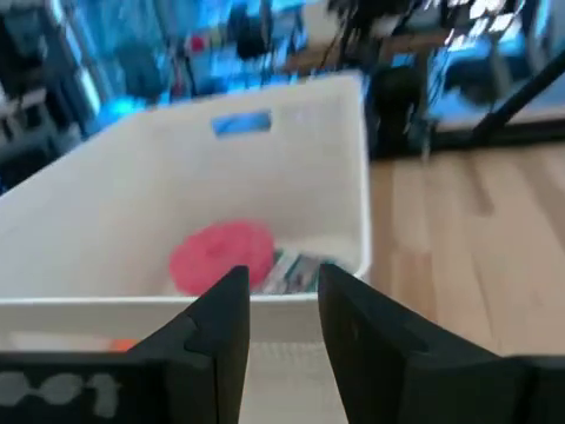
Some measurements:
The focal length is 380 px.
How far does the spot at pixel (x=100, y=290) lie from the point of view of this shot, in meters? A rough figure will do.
About 0.40 meters.

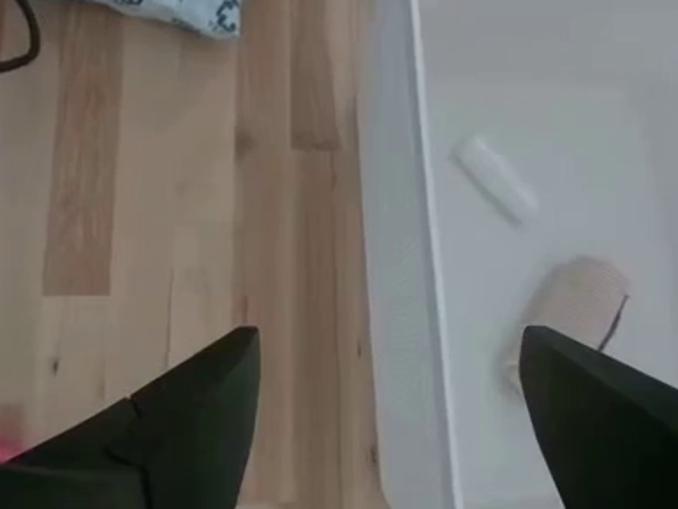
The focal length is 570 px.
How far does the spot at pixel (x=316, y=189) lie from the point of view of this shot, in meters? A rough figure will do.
About 0.45 meters.

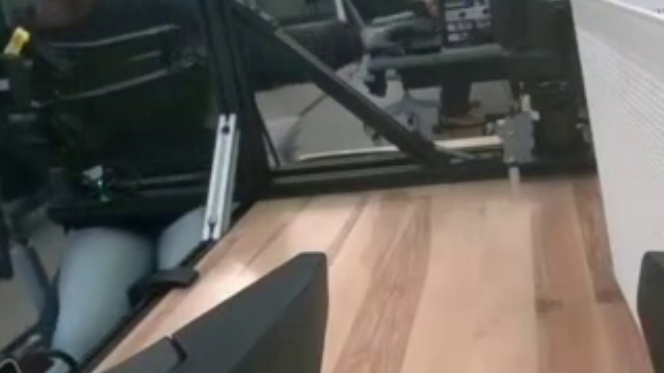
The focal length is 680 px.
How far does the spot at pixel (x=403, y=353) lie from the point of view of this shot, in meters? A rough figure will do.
About 0.46 meters.

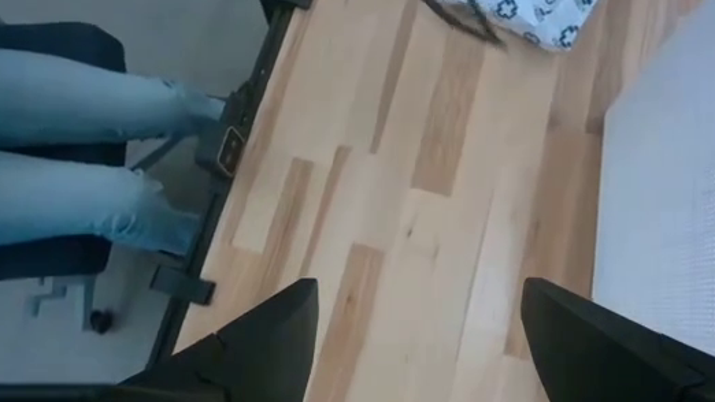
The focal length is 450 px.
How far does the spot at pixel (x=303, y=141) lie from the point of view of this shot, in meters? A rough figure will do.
About 0.50 meters.

